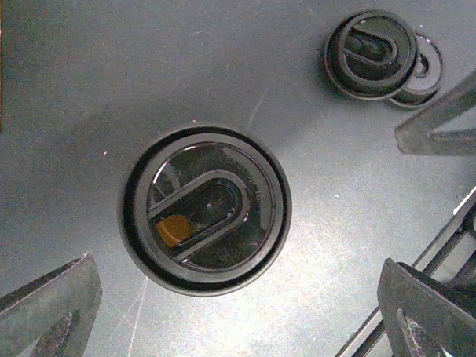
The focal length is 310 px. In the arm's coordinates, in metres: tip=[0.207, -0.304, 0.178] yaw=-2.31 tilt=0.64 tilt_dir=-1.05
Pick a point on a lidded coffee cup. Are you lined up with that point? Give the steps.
Lidded coffee cup: pixel (206, 208)
Spot straight below the gripper: (217, 258)
Offset right in the picture ≈ -0.005 m
Offset up in the picture ≈ 0.024 m
Picture right, in the arm's axes = (cos(yaw), sin(yaw)) = (cos(-2.31), sin(-2.31)) = (-0.674, -0.739)
Picture up, in the arm's axes = (-sin(yaw), cos(yaw)) = (0.739, -0.674)
Move = offset right · picture right + offset up · picture up = -0.005 · (-0.674, -0.739) + 0.024 · (0.739, -0.674) = (0.021, -0.012) m
New position = tip + move = (0.207, -0.304) + (0.021, -0.012) = (0.228, -0.316) m
Distance to move = √(0.021² + (-0.012)²) = 0.024 m
Lined up (within 0.02 m)? 0.024 ≥ 0.02, so no
